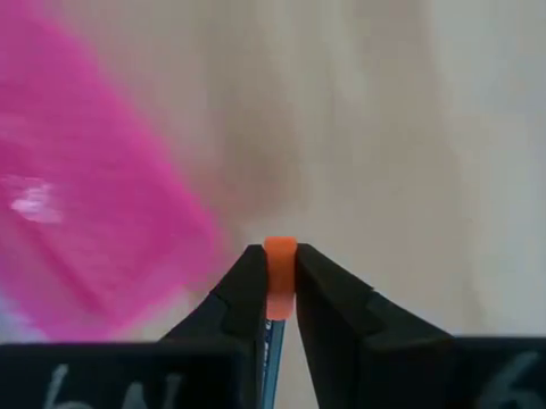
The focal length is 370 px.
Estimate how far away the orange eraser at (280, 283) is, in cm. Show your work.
Actual span ≈ 2.3 cm
Opposite edges: (280, 238), (280, 319)
Span in the image = 319 - 238 = 81 px
Depth = focal length · actual span / span in the image = 370 · 2.3 / 81 = 10.5 cm
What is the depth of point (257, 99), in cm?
22.6
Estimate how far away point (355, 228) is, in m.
0.24
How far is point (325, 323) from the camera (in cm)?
7.6
